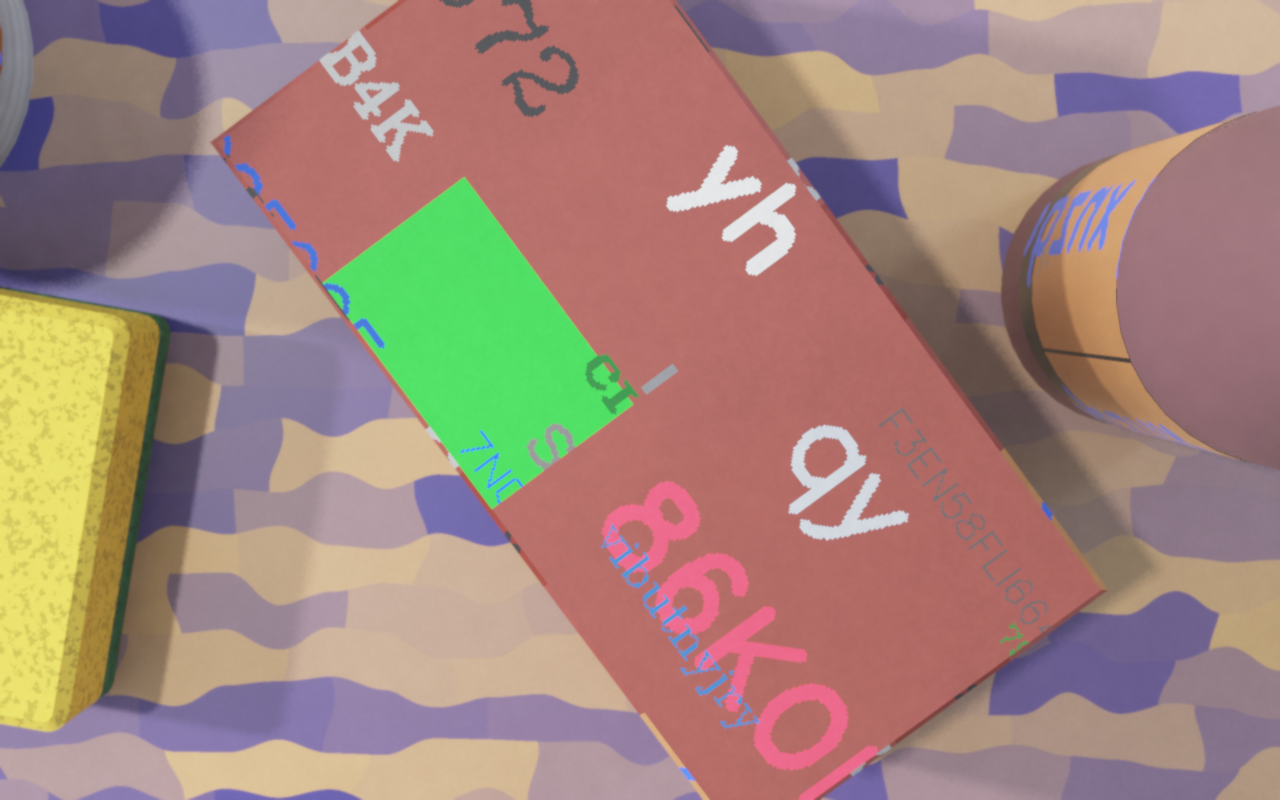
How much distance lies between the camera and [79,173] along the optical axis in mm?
306

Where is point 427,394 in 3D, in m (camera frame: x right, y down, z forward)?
(-0.027, -0.001, 0.234)

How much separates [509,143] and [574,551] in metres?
0.05

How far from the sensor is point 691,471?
23.5 centimetres

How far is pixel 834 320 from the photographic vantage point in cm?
23.4

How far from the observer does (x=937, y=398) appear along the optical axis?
0.23 metres

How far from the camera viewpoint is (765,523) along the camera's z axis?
0.23 metres

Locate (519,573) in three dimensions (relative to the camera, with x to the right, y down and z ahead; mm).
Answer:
(-21, 30, 310)

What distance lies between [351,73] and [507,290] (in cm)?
3.4

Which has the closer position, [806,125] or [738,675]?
[738,675]

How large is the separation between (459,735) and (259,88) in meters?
0.12

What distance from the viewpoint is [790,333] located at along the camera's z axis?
0.23 m

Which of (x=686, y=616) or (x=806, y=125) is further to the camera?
(x=806, y=125)

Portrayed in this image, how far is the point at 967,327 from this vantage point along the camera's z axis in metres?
0.31

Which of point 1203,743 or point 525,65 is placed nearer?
point 525,65

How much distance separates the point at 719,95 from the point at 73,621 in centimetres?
13.4

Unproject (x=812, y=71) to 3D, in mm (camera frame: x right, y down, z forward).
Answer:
(29, -55, 306)

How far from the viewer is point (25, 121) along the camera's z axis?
30.6cm

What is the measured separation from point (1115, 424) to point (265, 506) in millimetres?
142

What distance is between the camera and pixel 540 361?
0.767 ft
